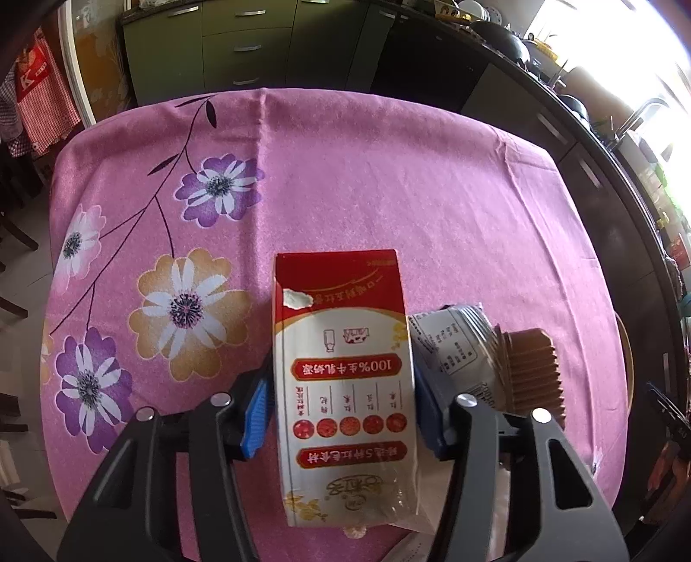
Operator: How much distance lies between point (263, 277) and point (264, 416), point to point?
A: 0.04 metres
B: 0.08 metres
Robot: B
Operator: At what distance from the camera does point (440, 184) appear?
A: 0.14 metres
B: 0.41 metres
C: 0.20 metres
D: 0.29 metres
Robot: C
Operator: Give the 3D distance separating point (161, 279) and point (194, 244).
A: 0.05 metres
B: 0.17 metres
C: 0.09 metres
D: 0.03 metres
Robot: D
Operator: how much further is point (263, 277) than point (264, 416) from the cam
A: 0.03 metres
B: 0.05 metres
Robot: B
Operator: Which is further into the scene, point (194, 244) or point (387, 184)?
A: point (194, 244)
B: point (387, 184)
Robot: B
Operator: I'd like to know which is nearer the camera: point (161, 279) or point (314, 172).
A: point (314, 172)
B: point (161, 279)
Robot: B
